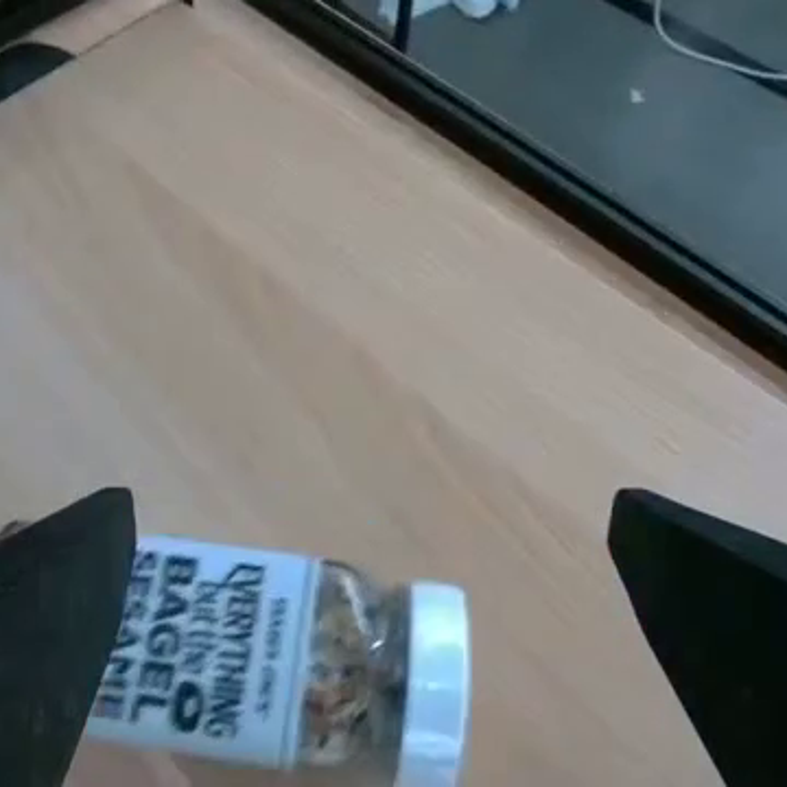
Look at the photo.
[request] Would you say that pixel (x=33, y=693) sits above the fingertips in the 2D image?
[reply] no
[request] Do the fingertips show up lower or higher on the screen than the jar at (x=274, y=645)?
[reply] higher
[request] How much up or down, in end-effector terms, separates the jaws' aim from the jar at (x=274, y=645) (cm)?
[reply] 4.2 down
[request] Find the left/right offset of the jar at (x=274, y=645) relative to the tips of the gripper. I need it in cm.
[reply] 1.8 left
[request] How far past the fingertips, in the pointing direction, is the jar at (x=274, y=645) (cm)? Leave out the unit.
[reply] 2.1
